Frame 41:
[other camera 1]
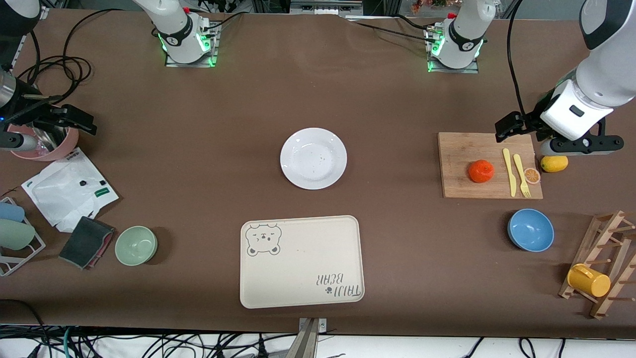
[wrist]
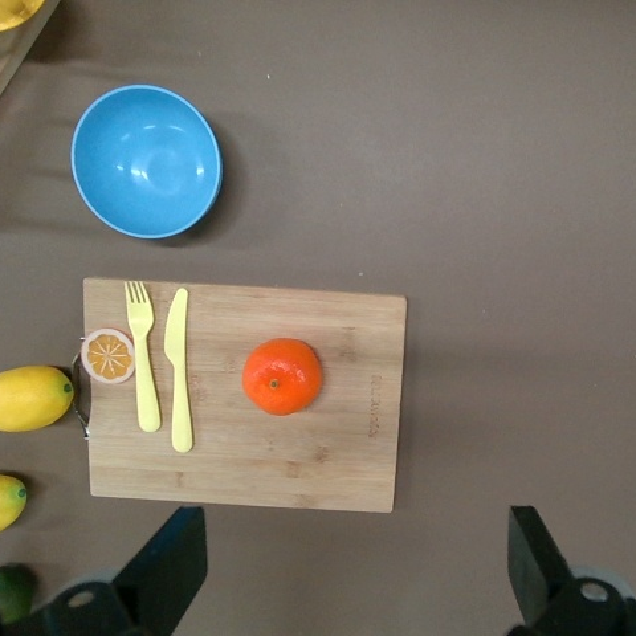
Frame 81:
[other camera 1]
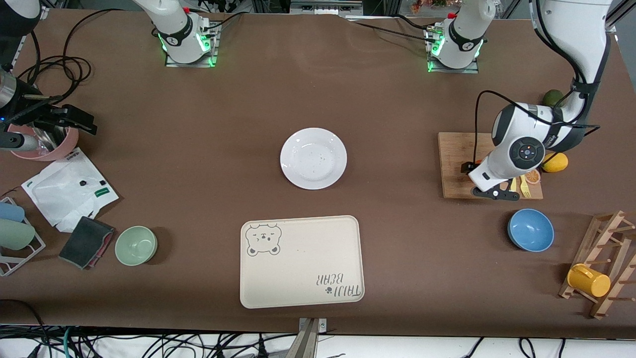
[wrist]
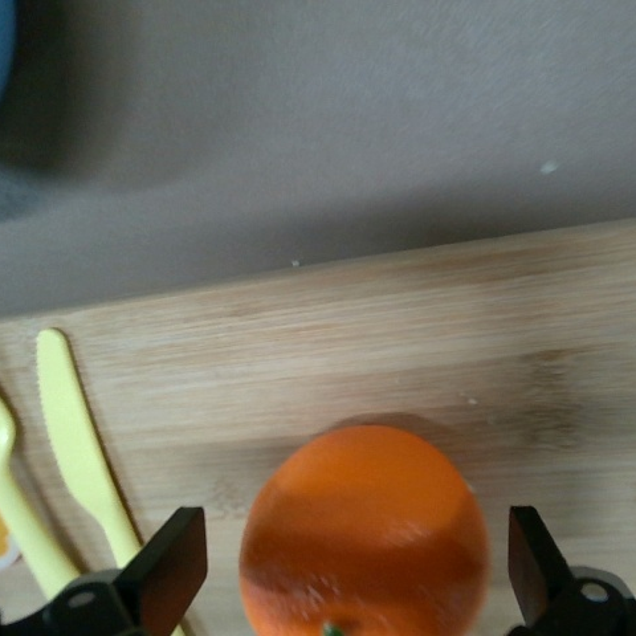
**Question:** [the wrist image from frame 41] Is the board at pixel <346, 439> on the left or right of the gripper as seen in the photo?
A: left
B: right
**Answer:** A

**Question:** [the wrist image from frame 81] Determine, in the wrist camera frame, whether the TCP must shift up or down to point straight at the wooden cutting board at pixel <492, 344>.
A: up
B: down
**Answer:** A

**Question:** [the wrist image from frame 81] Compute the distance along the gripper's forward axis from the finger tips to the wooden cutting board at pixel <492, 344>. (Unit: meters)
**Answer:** 0.005 m

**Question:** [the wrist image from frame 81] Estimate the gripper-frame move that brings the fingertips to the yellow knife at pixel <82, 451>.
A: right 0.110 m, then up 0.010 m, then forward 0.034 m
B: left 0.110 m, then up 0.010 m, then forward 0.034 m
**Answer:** B

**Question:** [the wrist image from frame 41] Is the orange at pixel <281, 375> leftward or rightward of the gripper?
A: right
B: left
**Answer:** B

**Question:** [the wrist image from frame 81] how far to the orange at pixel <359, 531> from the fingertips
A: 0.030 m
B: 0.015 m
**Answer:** A

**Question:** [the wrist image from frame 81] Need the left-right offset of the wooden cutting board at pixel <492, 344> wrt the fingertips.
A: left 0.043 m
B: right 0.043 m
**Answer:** B

